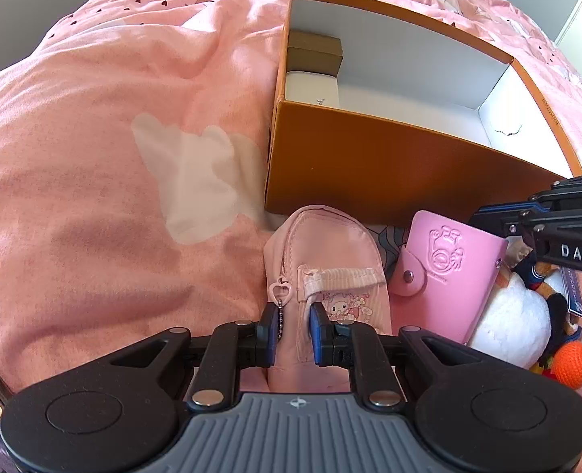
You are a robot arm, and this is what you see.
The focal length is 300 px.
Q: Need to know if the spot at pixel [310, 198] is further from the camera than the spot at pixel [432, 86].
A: No
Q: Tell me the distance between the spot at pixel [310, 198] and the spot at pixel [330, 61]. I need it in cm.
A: 16.5 cm
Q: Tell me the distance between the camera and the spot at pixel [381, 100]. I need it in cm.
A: 33.0 cm
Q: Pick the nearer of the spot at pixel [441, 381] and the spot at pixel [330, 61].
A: The spot at pixel [441, 381]
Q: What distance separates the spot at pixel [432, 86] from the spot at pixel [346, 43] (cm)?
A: 13.5 cm
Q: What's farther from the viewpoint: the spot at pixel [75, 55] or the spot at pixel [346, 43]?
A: The spot at pixel [346, 43]
